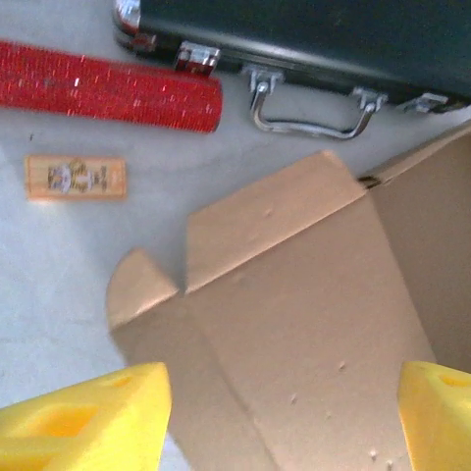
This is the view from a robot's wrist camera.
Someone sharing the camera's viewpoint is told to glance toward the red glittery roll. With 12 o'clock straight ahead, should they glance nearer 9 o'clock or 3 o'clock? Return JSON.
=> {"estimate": "9 o'clock"}
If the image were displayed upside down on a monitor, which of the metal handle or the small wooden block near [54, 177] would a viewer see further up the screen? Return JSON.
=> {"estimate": "the small wooden block"}
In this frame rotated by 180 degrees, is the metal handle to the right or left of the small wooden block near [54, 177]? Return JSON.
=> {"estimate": "left"}
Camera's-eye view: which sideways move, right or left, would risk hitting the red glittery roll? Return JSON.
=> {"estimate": "left"}
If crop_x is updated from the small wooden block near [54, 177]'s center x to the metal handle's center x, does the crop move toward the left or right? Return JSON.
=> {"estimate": "right"}
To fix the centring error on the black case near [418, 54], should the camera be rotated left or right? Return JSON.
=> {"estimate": "right"}
